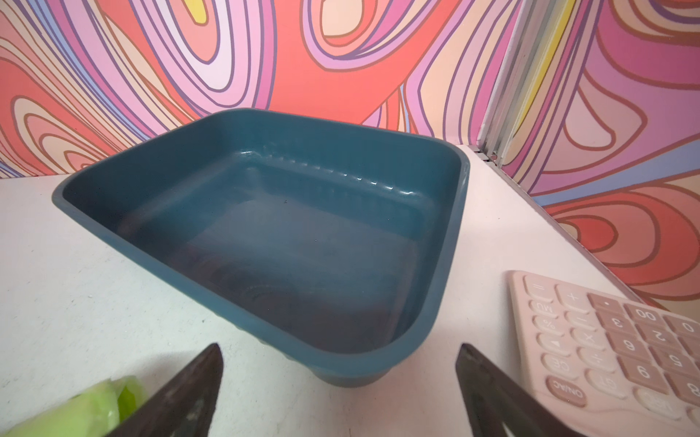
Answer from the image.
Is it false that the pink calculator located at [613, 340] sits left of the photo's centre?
yes
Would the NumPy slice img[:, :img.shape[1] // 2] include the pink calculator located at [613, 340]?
no
